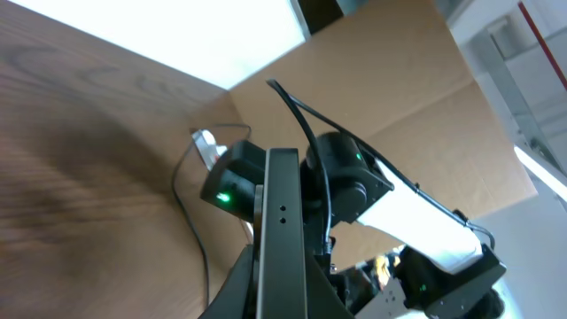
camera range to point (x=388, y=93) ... 0.99 metres
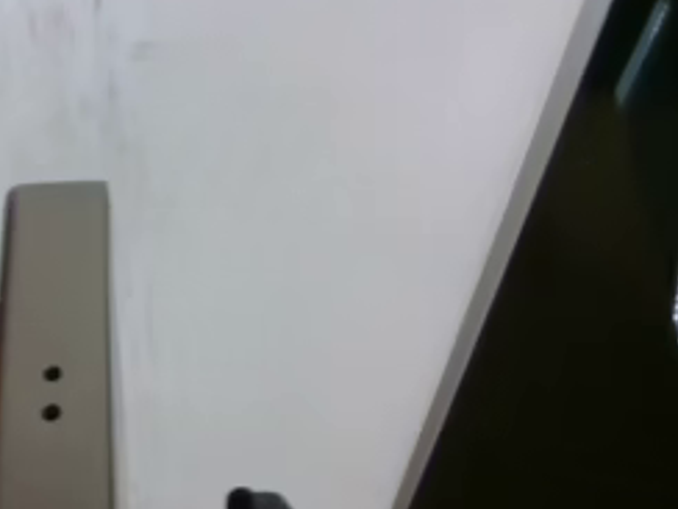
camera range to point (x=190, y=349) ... 0.64 metres
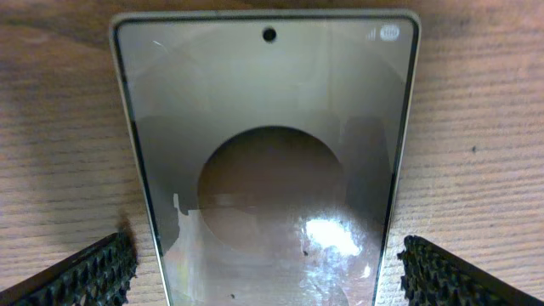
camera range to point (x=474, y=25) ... 0.08 metres
